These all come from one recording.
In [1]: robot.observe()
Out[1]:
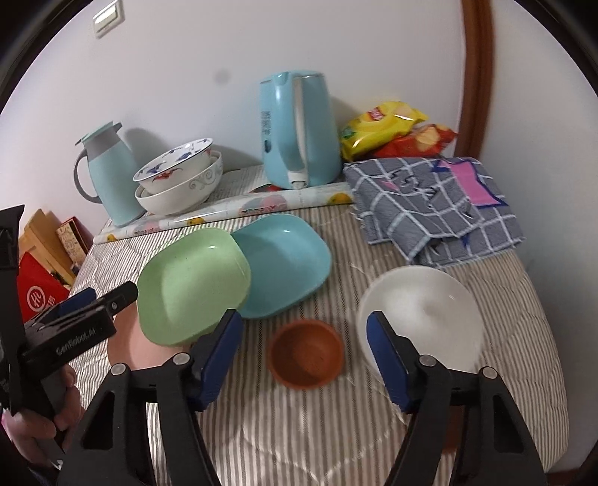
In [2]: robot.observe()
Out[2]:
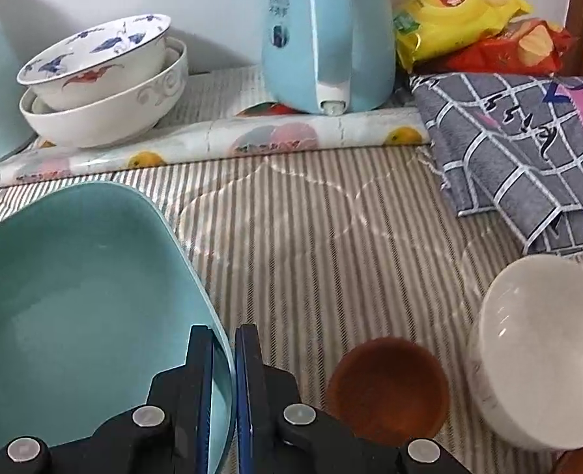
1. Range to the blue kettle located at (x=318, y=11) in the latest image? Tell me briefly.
I'd say 26.9 cm.
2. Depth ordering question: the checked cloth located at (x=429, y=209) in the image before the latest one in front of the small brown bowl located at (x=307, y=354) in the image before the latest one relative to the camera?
no
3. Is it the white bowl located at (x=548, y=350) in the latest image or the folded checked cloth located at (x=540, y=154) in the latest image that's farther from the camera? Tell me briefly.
The folded checked cloth is deeper.
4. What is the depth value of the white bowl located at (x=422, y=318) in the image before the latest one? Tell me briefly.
Its depth is about 20.9 cm.
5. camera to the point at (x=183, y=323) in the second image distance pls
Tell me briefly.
I'd say 13.5 cm.
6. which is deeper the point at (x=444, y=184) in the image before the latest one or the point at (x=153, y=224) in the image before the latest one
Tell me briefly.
The farther one is the point at (x=153, y=224) in the image before the latest one.
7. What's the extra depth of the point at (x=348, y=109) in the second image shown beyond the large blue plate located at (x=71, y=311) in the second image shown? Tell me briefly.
The point at (x=348, y=109) in the second image shown sits 24.4 cm further back.
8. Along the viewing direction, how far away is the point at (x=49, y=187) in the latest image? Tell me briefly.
I'd estimate 36.9 cm.
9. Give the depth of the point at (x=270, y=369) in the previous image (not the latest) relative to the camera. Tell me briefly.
About 19.0 cm from the camera.
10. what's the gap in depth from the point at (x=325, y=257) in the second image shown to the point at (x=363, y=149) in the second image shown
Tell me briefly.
The point at (x=363, y=149) in the second image shown is farther by 7.2 cm.
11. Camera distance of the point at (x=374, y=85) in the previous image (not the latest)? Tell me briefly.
Roughly 37.8 cm.
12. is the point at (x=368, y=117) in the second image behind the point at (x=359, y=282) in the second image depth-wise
yes
